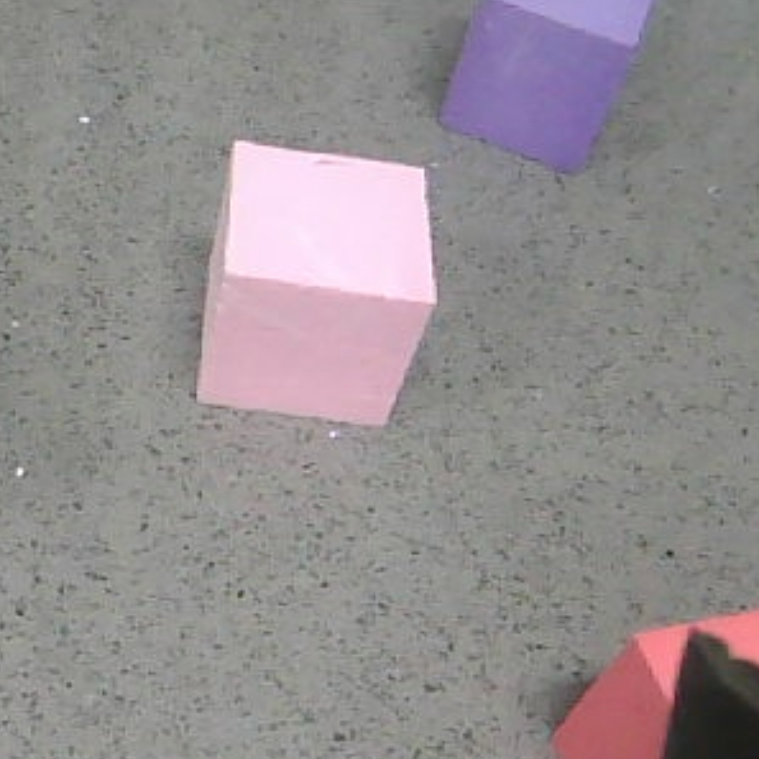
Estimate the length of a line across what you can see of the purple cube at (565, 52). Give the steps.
Physical span: about 5.9 cm
Edges: (474, 21), (625, 74)
Span in the image = sqrt((625 - 474)^2 + (74 - 21)^2) = 160 px
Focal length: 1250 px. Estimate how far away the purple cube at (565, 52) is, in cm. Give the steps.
Distance = focal length * physical span / span in the image = 1250 * 5.9 / 160 = 46.1 cm
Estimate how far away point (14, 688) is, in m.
0.34
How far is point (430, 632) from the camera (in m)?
0.36
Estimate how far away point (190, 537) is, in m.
0.37
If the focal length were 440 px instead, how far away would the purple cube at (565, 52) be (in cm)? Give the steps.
Distance = focal length * physical span / span in the image = 440 * 5.9 / 160 = 16.2 cm
